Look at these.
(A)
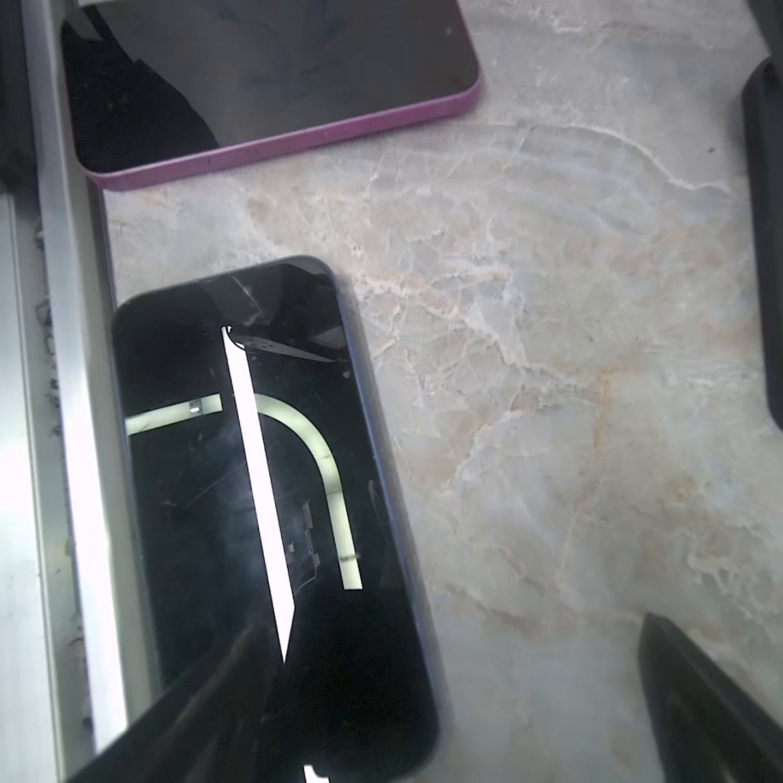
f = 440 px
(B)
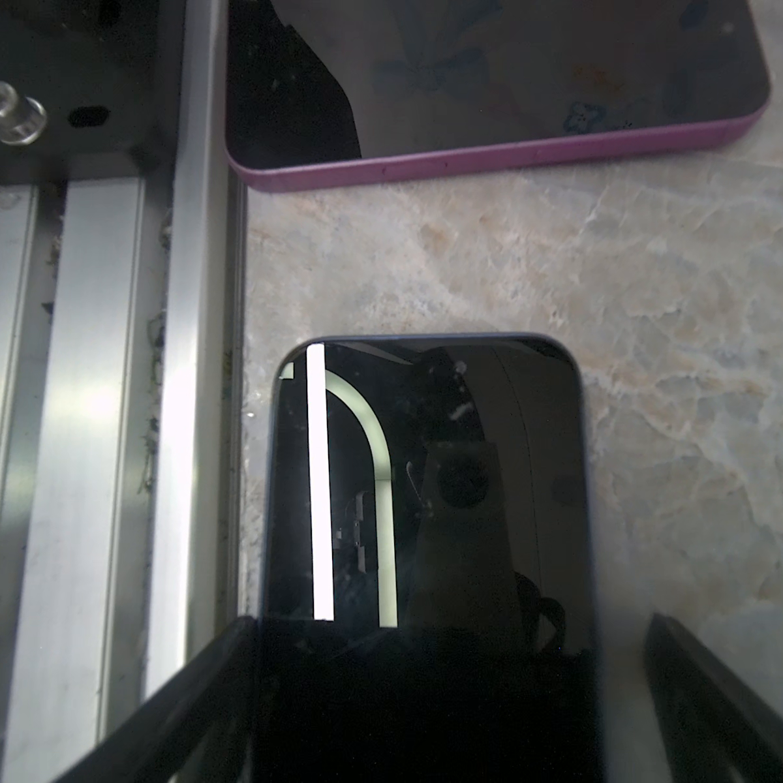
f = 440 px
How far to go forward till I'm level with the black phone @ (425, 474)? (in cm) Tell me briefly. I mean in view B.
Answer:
Approx. 1.9 cm.
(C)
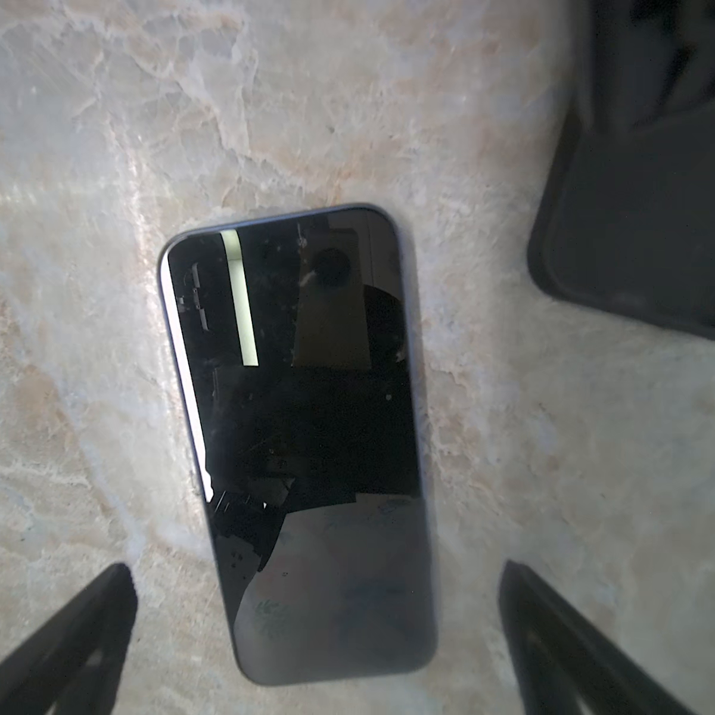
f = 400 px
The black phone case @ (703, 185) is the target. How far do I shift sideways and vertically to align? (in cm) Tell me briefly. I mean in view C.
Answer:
Approximately 11.3 cm right and 7.7 cm up.
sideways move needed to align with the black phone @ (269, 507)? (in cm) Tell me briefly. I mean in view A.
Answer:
5.6 cm left or so.
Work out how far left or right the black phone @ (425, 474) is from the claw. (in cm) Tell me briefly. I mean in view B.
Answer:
Should be 0.6 cm left.
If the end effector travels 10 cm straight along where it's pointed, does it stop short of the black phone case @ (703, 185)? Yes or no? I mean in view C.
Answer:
No
